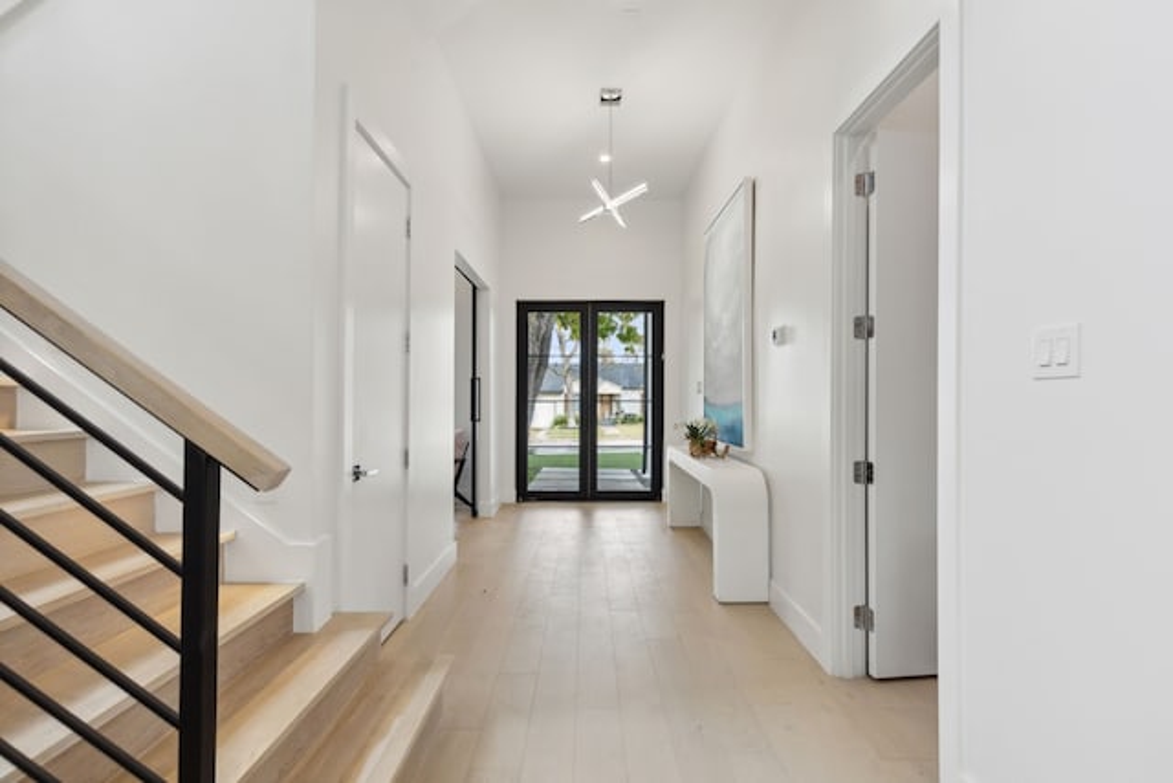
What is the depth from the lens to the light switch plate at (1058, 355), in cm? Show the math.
Edge pixels: (1057, 325), (1057, 379)
Physical size across the view ≈ 11.7 cm
Apparent size = 379 - 325 = 54 px
Focal length ≈ 700 px
Depth = focal length × physical size / apparent size = 700 × 11.7 / 54 = 151.7 cm
